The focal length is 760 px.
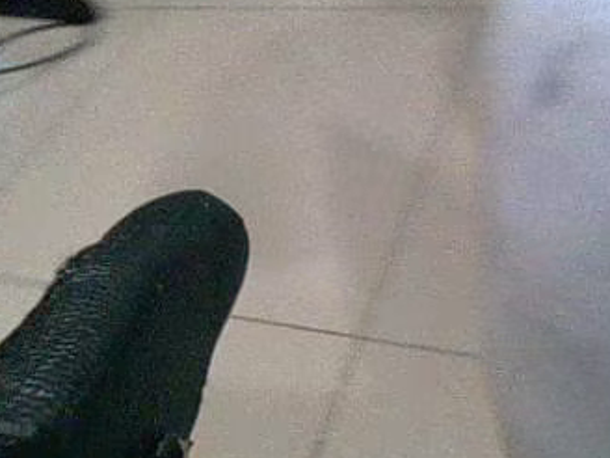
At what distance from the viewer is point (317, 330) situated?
0.753 metres

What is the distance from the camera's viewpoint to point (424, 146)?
0.864 metres

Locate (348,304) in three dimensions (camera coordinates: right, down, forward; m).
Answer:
(0.045, 0.074, 0.761)

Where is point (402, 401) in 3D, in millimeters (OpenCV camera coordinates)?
(88, 151, 675)

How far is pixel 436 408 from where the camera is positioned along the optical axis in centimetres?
66.0

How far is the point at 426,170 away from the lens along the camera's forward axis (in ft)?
2.756

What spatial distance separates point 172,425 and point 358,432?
606 millimetres

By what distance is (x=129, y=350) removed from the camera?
0.072m

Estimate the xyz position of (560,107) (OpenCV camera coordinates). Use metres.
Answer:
(0.120, -0.057, 0.341)

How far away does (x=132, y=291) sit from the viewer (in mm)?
74

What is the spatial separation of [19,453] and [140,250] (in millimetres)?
22

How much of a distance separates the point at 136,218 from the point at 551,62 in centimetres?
29.9

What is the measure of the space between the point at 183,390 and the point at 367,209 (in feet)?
2.460

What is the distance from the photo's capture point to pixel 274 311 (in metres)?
0.783

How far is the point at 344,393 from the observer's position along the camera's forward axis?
27.49 inches

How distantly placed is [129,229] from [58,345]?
0.020m

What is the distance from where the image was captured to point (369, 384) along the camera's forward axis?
0.696 metres
